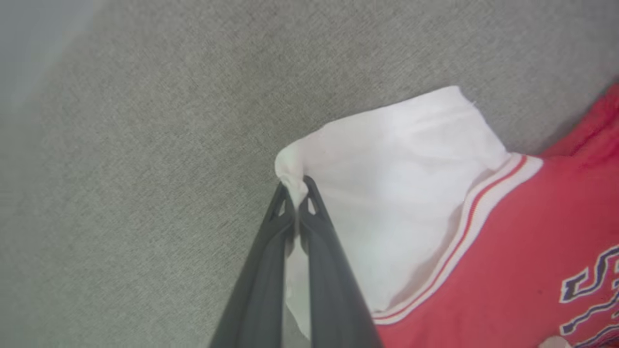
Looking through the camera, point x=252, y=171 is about 14.3 cm away.
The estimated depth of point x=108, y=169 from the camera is 14.9 cm.
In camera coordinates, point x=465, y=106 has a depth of 13.4 cm.
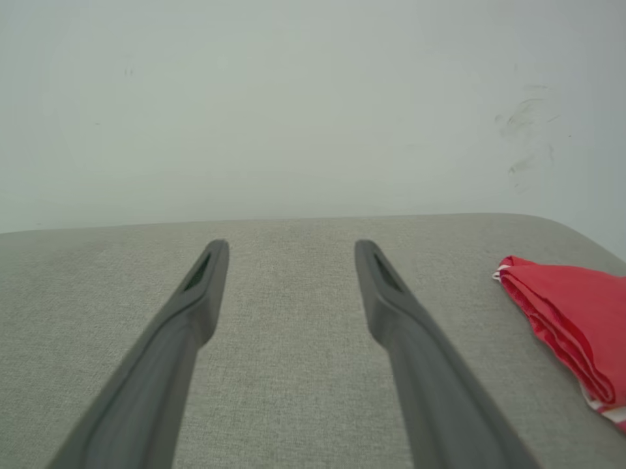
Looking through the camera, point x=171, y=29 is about 55.9 cm away.
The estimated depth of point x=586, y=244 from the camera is 42.3 cm.
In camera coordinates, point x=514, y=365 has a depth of 25.3 cm.
